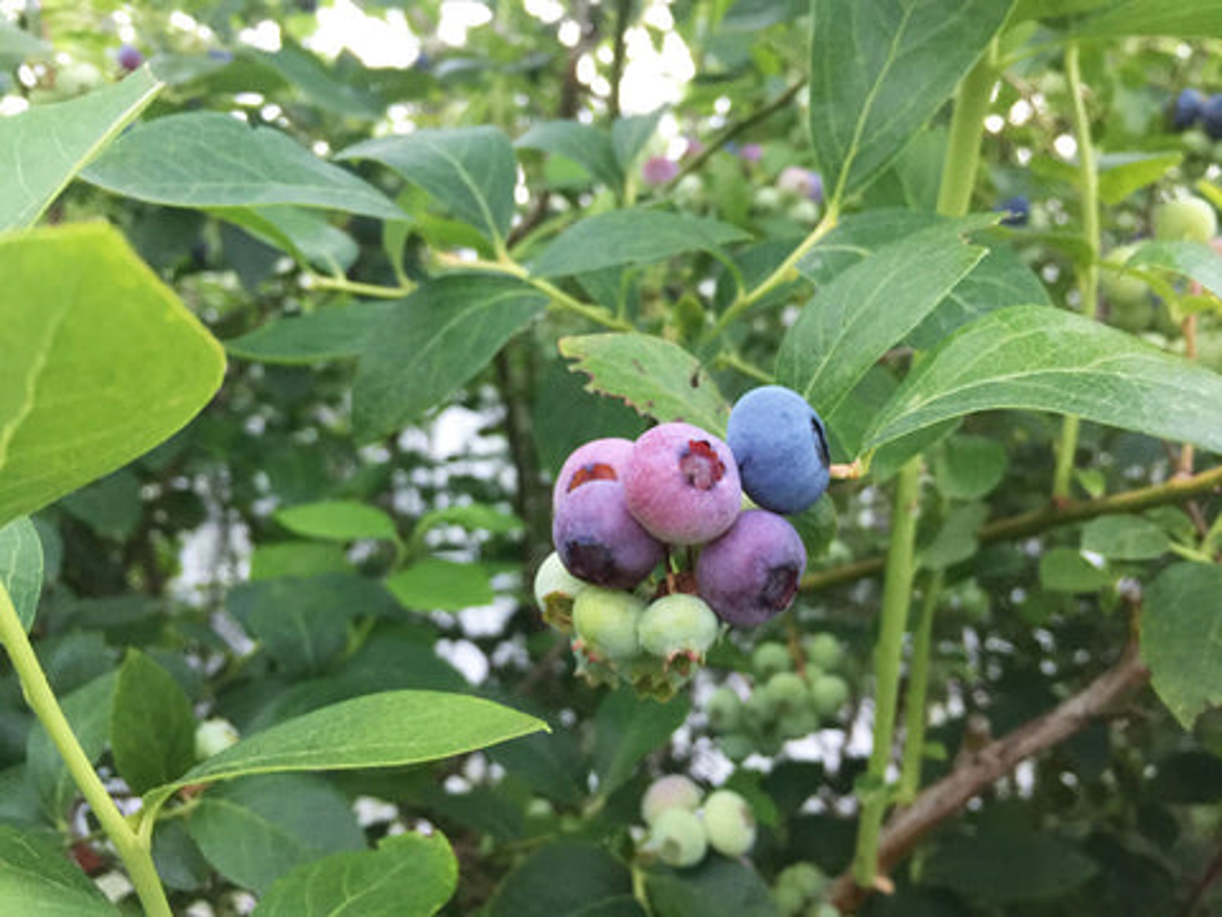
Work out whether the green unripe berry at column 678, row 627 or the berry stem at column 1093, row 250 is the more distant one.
berry stem

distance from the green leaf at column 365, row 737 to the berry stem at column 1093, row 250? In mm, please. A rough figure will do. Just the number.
165

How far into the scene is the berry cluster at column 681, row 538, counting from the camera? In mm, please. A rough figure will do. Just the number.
206

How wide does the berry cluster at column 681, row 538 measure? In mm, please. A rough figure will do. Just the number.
29

